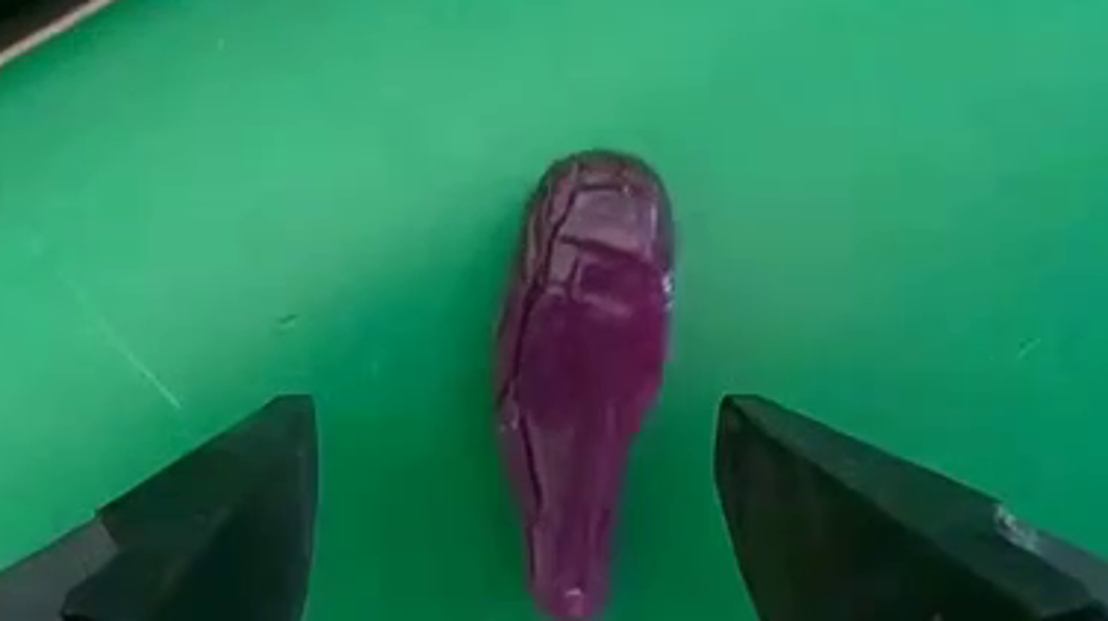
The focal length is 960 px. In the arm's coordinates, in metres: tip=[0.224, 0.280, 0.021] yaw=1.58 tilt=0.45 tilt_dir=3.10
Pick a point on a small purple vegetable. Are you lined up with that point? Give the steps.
Small purple vegetable: at (587, 295)
Where the gripper would land: (516, 450)
Error right in the image ≈ 0.008 m
Error up in the image ≈ 0.019 m
Image right, in the arm's axes = (cos(yaw), sin(yaw)) = (cos(1.58), sin(1.58)) = (-0.009, 1.000)
Image up, in the arm's axes = (-sin(yaw), cos(yaw)) = (-1.000, -0.009)
Move = error right × image right + error up × image up = 0.008 × (-0.009, 1.000) + 0.019 × (-1.000, -0.009) = (-0.019, 0.008) m
Target = tip + move = (0.224, 0.280) + (-0.019, 0.008) = (0.205, 0.288) m
Distance to move = √((-0.019)² + 0.008²) = 0.021 m
Lined up (within 0.02 m)? 0.021 ≥ 0.02, so no
